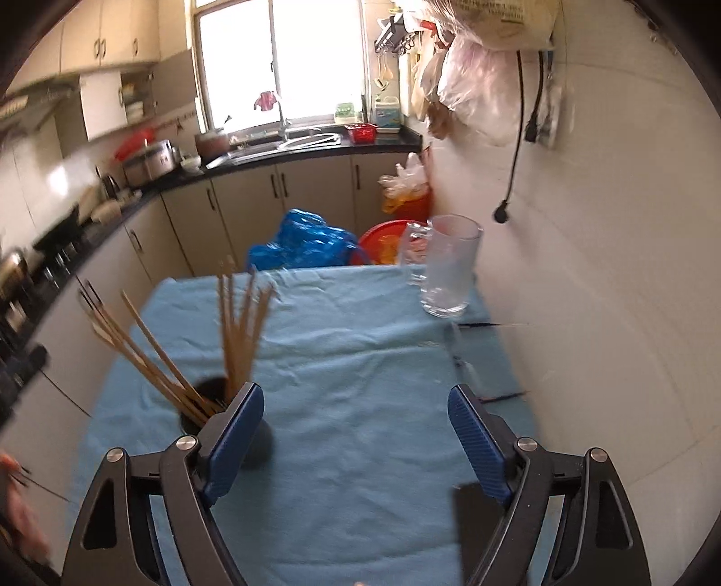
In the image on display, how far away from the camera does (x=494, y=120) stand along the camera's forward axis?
0.392m

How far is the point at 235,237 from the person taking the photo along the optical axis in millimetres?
1428

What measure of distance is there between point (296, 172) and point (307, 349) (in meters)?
1.106

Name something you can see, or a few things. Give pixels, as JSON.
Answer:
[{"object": "clear glass mug", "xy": [444, 266]}]

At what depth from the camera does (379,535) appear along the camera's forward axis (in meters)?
0.220

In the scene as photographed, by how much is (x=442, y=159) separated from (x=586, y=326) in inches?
32.29

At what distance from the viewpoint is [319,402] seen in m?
0.342

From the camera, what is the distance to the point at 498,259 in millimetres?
605

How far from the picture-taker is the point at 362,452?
293mm

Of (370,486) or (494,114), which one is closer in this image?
(370,486)

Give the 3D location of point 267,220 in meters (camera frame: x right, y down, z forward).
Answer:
(-0.470, -0.485, 1.371)

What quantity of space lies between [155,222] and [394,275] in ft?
4.556

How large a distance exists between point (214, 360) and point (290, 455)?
0.200 meters

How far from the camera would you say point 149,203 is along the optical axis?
1089 mm

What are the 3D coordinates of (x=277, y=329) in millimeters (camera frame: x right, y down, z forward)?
(-126, 29, 436)

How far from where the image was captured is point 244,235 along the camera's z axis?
142.4cm

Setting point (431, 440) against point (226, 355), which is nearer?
point (226, 355)

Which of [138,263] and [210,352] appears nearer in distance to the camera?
[210,352]
